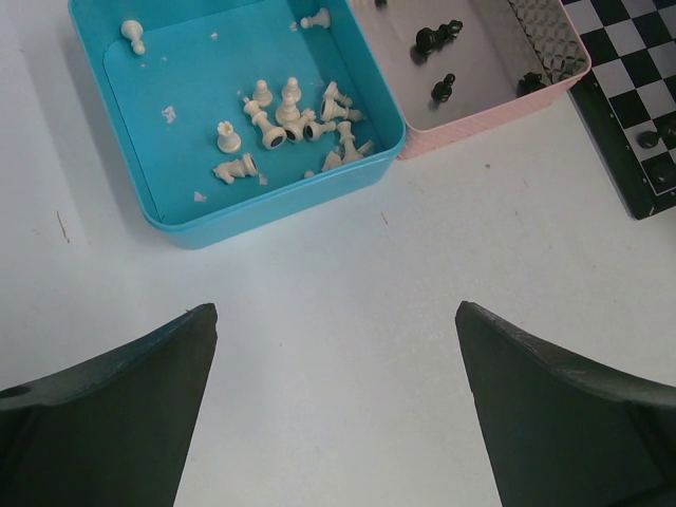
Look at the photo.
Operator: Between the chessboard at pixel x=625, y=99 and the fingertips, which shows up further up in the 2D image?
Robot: the chessboard at pixel x=625, y=99
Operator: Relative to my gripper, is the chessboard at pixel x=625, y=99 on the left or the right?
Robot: right
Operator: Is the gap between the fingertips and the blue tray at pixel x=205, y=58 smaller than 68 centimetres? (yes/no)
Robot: yes
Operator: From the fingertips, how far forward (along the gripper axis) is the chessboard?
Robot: 25.9 centimetres
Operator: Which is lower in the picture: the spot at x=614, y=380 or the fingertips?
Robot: the spot at x=614, y=380
